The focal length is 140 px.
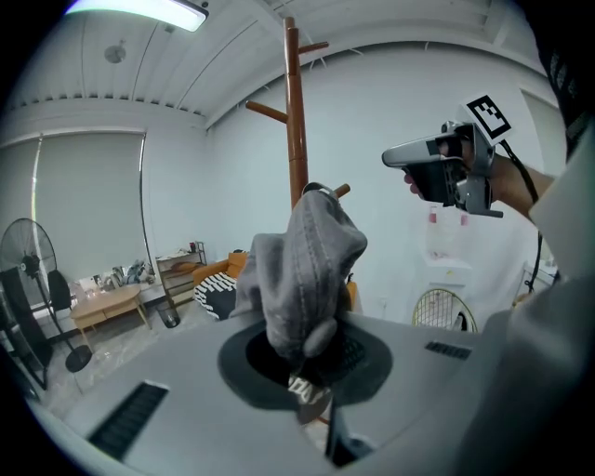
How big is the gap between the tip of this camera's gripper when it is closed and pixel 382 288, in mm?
1150

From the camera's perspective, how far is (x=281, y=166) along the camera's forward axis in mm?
1327

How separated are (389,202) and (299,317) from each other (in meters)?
1.077

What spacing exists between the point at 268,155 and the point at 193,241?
1645 mm

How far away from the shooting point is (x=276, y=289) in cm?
7.3

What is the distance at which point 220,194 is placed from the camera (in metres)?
1.881

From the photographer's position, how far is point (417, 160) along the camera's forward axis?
12.4 cm

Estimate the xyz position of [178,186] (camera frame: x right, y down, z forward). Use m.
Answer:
(-1.704, -0.760, 1.592)

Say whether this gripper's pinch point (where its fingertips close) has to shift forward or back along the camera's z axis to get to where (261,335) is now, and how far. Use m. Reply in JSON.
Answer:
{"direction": "back", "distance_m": 0.045}

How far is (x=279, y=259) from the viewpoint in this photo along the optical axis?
0.083 meters

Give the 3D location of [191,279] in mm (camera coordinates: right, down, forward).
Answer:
(-1527, 583, 1710)

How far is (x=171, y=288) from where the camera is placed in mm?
1468

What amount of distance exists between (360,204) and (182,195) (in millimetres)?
2275

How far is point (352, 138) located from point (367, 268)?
3.391 ft

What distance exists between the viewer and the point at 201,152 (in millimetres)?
1771

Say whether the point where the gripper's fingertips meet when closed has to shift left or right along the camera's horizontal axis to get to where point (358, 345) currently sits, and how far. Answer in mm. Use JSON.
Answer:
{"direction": "right", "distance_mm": 23}

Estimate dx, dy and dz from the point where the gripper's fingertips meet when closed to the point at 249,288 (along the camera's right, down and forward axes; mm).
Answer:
(-40, -20, -21)

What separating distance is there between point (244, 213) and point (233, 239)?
449 mm

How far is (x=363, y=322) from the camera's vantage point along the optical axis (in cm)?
7.3

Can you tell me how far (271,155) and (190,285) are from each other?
6.731 ft

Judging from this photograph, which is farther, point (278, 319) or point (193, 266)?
point (193, 266)

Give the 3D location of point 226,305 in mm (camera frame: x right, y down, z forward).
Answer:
(-643, 600, 1120)

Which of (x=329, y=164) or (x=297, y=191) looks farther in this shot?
(x=329, y=164)

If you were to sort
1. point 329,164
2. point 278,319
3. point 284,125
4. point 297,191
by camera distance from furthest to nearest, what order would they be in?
point 284,125 → point 329,164 → point 297,191 → point 278,319

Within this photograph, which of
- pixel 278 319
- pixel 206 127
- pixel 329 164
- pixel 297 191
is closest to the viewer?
pixel 278 319

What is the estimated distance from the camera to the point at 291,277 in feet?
0.228

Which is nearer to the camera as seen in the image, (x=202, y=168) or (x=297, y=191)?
(x=297, y=191)
